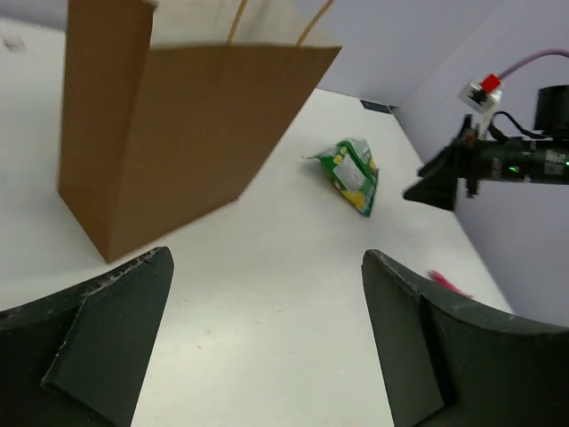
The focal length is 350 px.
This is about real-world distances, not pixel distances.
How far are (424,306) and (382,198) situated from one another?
65.3cm

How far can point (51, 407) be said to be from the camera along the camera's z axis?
7.6cm

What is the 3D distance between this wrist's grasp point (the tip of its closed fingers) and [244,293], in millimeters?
316

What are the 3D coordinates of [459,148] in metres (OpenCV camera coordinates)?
(0.237, -0.090, 0.452)

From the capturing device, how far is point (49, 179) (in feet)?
1.338

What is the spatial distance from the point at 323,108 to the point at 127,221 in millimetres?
563

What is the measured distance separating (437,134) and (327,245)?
0.535 metres

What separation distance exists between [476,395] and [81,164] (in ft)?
1.150

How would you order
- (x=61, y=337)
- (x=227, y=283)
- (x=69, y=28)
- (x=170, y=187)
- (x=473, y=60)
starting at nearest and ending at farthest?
(x=61, y=337), (x=69, y=28), (x=170, y=187), (x=227, y=283), (x=473, y=60)

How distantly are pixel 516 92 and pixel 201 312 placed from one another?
797 millimetres

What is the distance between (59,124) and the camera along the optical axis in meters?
0.451

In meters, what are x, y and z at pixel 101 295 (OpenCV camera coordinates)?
(-0.048, 0.021, 0.094)

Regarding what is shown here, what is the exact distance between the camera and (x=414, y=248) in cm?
67.4

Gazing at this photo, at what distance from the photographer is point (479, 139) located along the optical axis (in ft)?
1.511

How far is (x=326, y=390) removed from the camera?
0.435m

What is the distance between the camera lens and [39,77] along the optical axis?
47.5 cm

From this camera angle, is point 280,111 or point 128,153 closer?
point 128,153

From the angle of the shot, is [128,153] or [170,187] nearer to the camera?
[128,153]

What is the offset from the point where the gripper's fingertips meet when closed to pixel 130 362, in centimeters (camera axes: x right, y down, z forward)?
(-4.2, 3.0, -3.8)

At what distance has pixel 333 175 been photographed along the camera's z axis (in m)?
0.622

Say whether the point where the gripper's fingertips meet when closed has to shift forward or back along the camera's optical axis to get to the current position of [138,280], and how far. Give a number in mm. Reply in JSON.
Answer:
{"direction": "back", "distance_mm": 32}

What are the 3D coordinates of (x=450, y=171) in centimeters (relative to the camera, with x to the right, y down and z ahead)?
(23.5, -6.2, 47.2)

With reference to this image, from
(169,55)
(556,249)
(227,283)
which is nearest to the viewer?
(169,55)

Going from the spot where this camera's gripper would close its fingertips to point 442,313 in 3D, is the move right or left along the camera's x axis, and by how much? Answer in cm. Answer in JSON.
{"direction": "right", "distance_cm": 4.3}

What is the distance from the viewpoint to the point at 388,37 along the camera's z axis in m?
0.765

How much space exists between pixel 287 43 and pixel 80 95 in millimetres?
189
